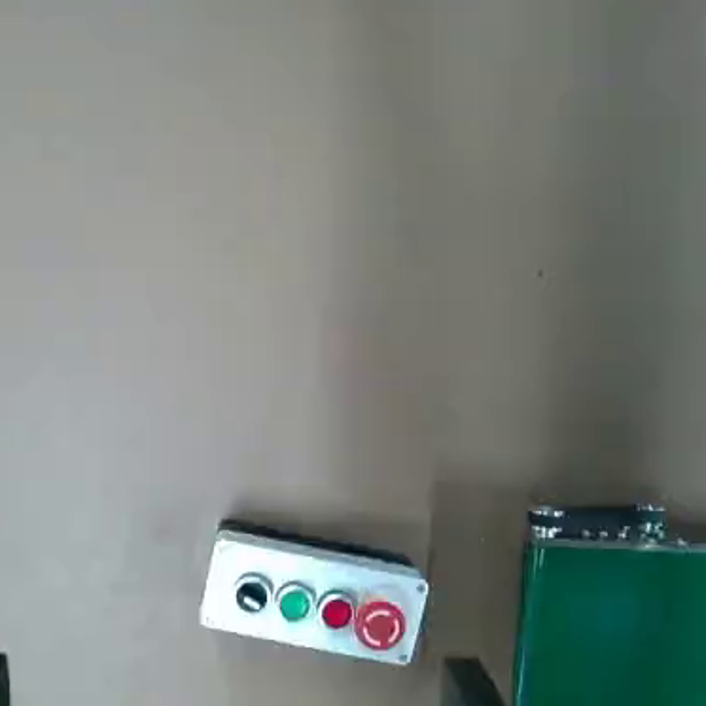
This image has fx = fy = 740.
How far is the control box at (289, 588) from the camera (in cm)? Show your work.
Actual size ≈ 17.0 cm
Opposite edges: (210, 572), (423, 616)
Apparent size = √((423 - 210)² + (616 - 572)²) = 217 px
Depth = focal length × actual size / apparent size = 740 × 17.0 / 217 = 58.0 cm
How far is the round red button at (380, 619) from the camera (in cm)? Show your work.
Actual size ≈ 3.7 cm
Opposite edges: (380, 600), (380, 650)
Apparent size = 650 - 600 = 50 px
Depth = focal length × actual size / apparent size = 740 × 3.7 / 50 = 54.8 cm
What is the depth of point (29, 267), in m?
0.599
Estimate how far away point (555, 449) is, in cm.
62.9
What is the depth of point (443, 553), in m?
0.637
